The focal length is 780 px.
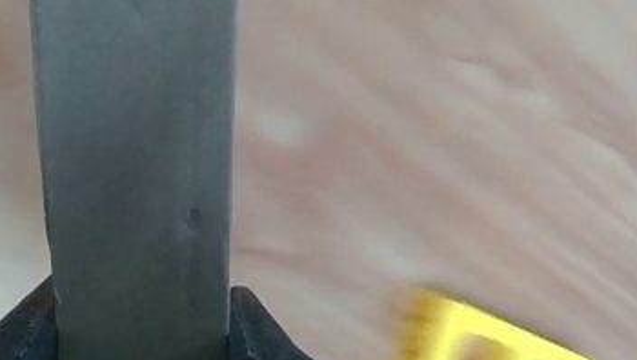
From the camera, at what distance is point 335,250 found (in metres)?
0.316

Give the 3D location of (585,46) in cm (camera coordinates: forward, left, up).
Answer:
(37.5, -11.6, 5.9)

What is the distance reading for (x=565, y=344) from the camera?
429 mm

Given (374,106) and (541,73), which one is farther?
(541,73)

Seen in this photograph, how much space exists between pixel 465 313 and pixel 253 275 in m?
0.104

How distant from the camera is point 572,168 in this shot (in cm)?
39.3

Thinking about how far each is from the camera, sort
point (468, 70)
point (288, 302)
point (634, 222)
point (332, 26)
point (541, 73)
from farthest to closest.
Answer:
point (634, 222), point (541, 73), point (468, 70), point (288, 302), point (332, 26)

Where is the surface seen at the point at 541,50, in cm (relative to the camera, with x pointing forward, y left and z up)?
(35.8, -9.4, 5.6)

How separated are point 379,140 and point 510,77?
0.239ft

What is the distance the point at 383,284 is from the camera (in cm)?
33.7

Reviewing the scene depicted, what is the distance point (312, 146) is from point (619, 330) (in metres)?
0.247

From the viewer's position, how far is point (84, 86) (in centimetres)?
9.3

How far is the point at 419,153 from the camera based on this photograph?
330 mm

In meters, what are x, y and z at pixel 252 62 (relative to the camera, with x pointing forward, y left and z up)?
(0.271, 0.024, 0.040)

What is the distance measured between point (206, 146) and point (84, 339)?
33 mm

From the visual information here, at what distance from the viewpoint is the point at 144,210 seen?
3.97 inches

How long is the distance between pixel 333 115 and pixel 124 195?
7.97 inches

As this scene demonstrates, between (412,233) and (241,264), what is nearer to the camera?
(241,264)

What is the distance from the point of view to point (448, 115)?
33.4 cm

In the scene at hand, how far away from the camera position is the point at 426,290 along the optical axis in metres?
0.355

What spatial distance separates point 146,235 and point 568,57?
30.5 centimetres

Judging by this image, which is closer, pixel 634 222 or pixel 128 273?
pixel 128 273

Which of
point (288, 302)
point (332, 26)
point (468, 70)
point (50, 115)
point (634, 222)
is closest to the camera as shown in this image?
point (50, 115)
